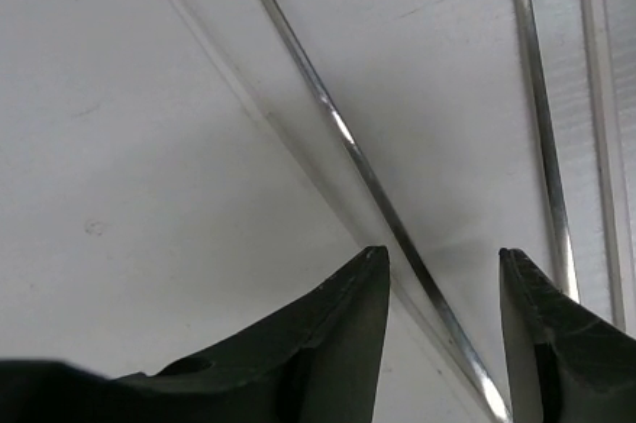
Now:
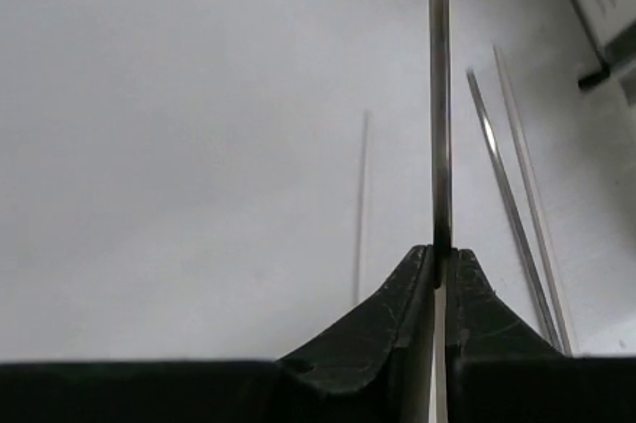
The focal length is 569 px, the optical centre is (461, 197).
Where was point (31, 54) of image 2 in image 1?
out of view
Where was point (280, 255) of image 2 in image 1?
[121, 194]
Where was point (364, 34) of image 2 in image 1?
out of view
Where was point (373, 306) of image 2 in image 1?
on the gripper
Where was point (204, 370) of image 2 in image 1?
on the gripper
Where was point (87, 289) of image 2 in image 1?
out of view
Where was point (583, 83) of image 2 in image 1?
out of view
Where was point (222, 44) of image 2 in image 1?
out of view
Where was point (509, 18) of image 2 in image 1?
out of view
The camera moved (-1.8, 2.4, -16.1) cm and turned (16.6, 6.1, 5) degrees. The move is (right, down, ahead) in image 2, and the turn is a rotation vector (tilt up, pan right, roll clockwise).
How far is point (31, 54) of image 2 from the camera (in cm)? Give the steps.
In image 1: out of view, so can't triangulate
Estimated depth ≈ 29.9 cm
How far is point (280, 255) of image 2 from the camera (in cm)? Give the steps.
In image 1: (121, 194)
Lens distortion: small
Without the rotation = (121, 194) rotated by (-16.6, -6.1, -5) degrees = (20, 407)
Shift in x = 20 − 280 = -260 px
Pixels from centre = 20 − 461 = -441 px
Depth = (focal length × move right − pixels from centre × move ahead) / shift = (569 × (-1.8) − (-441) × (-16.1)) / (-260) = (-1024.2 − 7100.1) / (-260) = -8124.3 / (-260) = 31.2 cm
